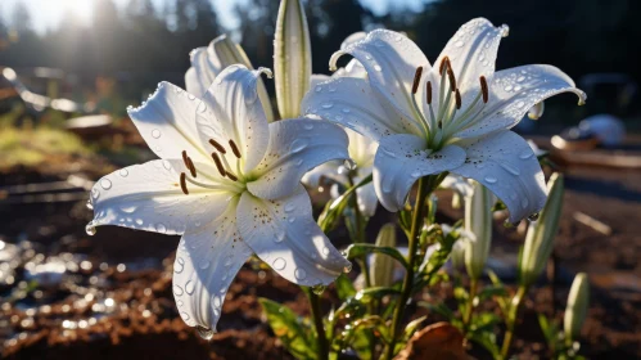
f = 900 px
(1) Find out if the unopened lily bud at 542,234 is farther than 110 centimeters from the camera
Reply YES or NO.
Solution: NO.
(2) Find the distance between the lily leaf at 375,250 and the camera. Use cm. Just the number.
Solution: 59.3
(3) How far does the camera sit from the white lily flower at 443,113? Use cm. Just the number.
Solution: 58.0
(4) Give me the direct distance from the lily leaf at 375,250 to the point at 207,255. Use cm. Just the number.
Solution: 11.4
